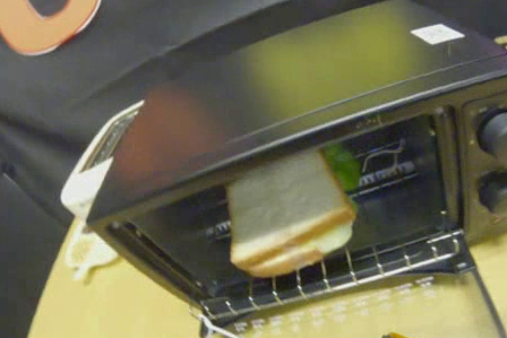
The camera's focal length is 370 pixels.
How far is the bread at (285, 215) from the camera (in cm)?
29.4
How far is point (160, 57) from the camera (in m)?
0.639
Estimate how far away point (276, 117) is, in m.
0.222
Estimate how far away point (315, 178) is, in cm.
29.3
